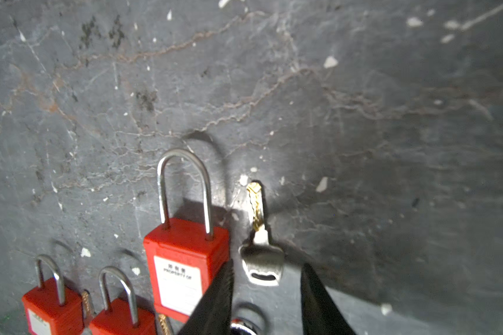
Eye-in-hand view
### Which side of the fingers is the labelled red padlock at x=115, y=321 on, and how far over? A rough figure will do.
About 11 cm to the left, I think.

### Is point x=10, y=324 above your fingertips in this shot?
No.

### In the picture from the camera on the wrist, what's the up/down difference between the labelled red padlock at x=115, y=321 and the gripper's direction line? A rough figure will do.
Around 7 cm down, I think.

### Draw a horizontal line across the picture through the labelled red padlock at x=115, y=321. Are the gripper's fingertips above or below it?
In the picture, the gripper's fingertips are above the labelled red padlock at x=115, y=321.

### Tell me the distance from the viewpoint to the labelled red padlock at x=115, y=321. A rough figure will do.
Its depth is about 14 cm.

